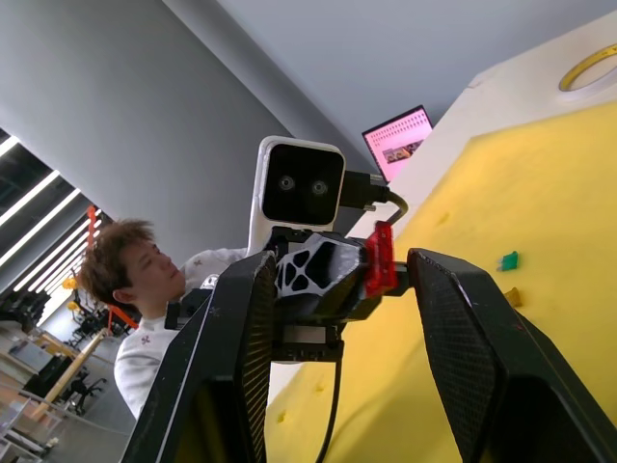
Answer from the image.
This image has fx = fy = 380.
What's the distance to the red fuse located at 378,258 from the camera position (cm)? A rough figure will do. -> About 10 cm.
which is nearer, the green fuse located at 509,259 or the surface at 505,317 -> The surface at 505,317.
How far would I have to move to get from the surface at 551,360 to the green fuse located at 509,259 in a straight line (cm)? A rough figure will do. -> About 32 cm.
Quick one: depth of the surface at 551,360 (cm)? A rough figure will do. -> About 6 cm.
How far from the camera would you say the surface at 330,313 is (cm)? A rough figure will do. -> About 11 cm.
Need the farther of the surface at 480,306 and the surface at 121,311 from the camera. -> The surface at 121,311.
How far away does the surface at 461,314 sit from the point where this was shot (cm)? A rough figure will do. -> About 7 cm.
